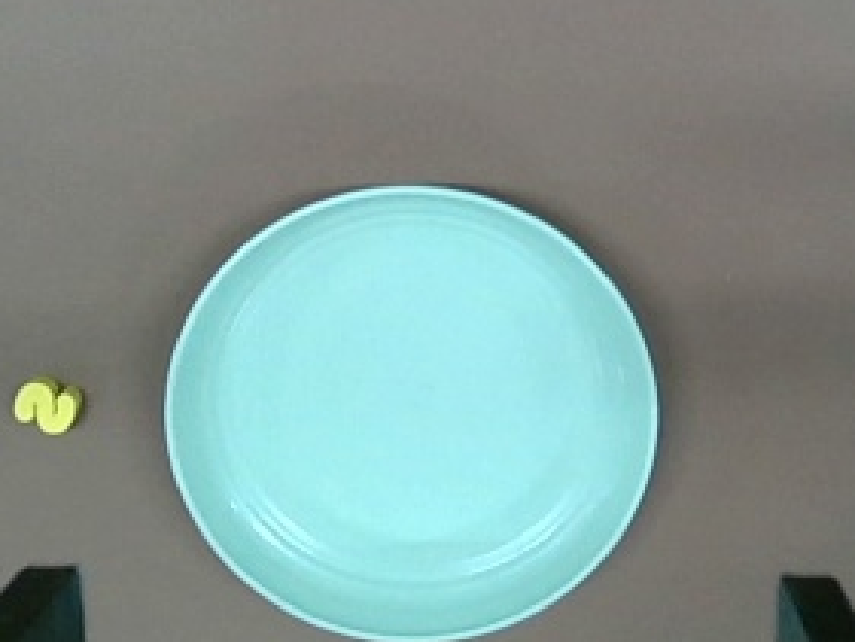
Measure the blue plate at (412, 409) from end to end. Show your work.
Physical size ≈ 19.8 cm
Opposite edges: (165, 413), (655, 413)
Apparent size = 655 − 165 = 490 px
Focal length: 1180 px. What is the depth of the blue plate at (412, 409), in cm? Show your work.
Depth = focal length × physical size / apparent size = 1180 × 19.8 / 490 = 47.7 cm
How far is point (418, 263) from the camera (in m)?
0.483
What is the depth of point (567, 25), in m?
0.469
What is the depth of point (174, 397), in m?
0.470
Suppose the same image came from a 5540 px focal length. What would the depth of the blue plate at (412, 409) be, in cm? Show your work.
Depth = focal length × physical size / apparent size = 5540 × 19.8 / 490 = 223.9 cm
